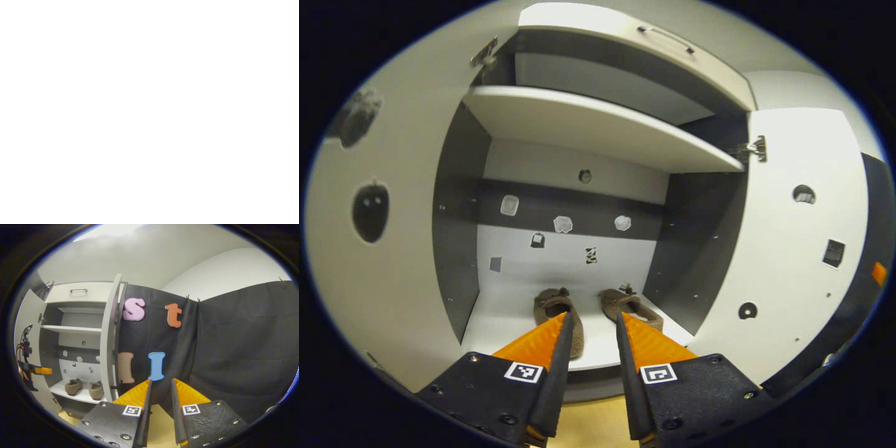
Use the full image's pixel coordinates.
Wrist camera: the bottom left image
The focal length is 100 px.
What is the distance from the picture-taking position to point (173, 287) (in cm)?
195.7

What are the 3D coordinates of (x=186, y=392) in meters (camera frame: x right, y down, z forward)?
(0.043, 0.078, 0.096)

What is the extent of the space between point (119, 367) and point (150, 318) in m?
0.540

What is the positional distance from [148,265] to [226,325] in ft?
6.231

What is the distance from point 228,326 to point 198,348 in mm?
405

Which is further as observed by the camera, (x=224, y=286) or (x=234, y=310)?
(x=224, y=286)

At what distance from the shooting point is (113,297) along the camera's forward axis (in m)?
0.233

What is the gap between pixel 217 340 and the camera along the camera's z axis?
74.3 centimetres

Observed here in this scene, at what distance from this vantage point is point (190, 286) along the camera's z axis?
1479 mm

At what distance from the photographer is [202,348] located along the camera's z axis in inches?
34.82

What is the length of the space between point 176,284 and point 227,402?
7.941 feet

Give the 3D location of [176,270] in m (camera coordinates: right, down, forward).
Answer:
(0.527, -1.641, 1.699)

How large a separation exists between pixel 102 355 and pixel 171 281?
2.530m

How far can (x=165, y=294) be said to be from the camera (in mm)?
964

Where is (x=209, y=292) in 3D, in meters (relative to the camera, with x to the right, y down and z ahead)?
(0.833, -0.733, 1.133)

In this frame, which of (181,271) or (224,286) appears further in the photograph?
(181,271)

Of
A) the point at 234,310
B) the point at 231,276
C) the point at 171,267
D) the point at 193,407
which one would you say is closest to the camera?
the point at 193,407

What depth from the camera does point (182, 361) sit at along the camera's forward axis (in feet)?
3.026

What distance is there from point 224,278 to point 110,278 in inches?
85.84

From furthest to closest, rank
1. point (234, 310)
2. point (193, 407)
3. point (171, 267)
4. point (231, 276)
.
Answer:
point (171, 267) > point (231, 276) > point (234, 310) > point (193, 407)

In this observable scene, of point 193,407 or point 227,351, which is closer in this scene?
point 193,407

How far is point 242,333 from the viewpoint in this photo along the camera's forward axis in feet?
1.716

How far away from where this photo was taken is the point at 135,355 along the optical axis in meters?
0.815
